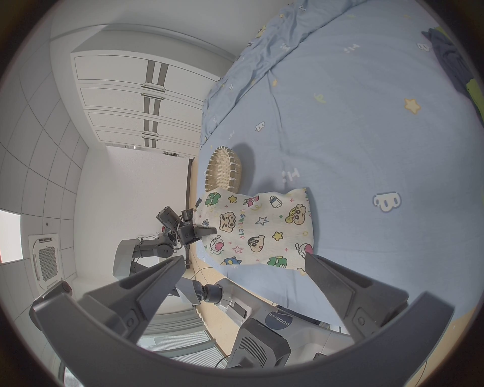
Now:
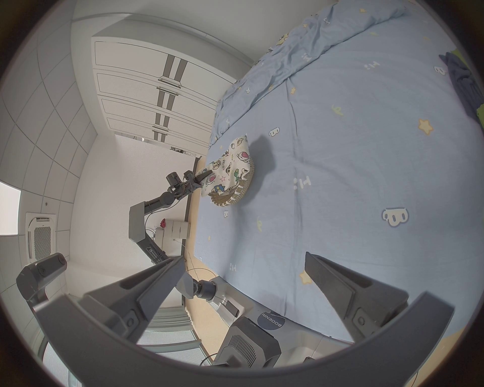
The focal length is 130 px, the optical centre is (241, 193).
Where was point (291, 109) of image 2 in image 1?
[274, 101]
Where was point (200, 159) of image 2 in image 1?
[193, 160]
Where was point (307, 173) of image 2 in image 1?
[295, 165]
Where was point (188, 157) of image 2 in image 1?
[182, 159]
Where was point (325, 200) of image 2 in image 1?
[315, 191]
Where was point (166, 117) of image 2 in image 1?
[154, 122]
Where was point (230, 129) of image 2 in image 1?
[218, 128]
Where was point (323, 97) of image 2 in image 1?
[305, 86]
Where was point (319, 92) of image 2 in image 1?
[300, 81]
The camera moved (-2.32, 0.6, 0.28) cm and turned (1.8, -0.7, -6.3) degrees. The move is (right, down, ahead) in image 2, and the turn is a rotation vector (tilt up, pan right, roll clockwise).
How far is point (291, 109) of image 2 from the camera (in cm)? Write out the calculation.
Same point in image 1: (274, 101)
Lens distortion: too large to triangulate
Depth by eye ≈ 40.8 cm
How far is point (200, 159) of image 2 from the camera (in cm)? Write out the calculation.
Same point in image 1: (193, 160)
Lens distortion: small
Without the rotation = (193, 160) rotated by (-1.8, 0.7, 6.3) degrees = (199, 160)
Disparity in x = 199 - 200 = -1 px, too small to triangulate
Depth by eye ≈ 343.8 cm
